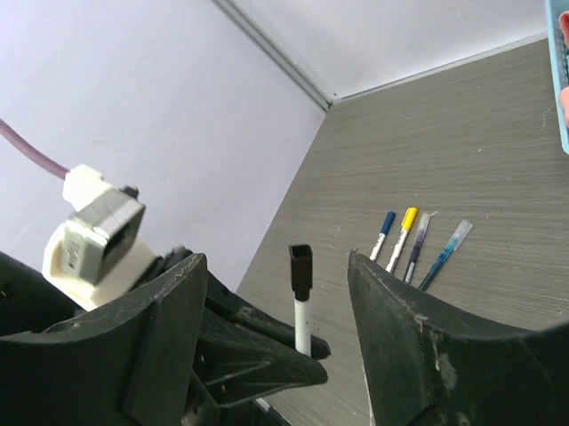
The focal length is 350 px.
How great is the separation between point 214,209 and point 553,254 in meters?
0.657

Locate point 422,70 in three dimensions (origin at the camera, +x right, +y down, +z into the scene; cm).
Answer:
(30.8, -31.7, 74.7)

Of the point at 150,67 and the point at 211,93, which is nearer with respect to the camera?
the point at 150,67

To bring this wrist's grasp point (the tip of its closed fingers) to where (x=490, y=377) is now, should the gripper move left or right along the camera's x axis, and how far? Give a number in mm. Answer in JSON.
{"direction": "right", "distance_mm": 34}

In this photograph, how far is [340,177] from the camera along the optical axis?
75.6cm

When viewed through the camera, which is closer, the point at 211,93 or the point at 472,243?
the point at 472,243

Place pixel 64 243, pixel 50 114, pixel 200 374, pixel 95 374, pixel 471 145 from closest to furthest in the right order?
pixel 95 374 < pixel 64 243 < pixel 200 374 < pixel 471 145 < pixel 50 114

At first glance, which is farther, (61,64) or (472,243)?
(61,64)

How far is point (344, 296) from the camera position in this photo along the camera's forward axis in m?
0.574

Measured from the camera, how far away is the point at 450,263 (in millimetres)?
467

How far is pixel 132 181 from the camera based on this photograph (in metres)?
0.742

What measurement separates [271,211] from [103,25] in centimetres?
55.4

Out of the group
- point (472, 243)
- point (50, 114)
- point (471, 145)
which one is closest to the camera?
point (472, 243)

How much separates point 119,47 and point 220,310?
703 mm

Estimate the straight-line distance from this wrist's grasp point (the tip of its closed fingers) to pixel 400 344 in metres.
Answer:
0.073

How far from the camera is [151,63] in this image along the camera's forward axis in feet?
2.467

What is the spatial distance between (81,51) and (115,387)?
792mm

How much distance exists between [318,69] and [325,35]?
12.0 cm

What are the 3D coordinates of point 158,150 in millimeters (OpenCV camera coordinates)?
(-267, -147, 769)

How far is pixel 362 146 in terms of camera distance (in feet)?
2.467

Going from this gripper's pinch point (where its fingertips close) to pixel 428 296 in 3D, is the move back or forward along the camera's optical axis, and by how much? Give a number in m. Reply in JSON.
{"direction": "back", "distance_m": 0.056}

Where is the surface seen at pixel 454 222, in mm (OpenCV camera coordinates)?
(249, 7, 494)

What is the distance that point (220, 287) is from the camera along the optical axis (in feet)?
0.771

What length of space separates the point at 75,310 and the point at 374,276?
189mm

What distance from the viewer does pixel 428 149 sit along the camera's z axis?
60.4 centimetres

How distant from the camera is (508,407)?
1.96 inches

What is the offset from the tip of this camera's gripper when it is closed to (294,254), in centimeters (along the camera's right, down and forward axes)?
(1.0, 0.2, 3.4)
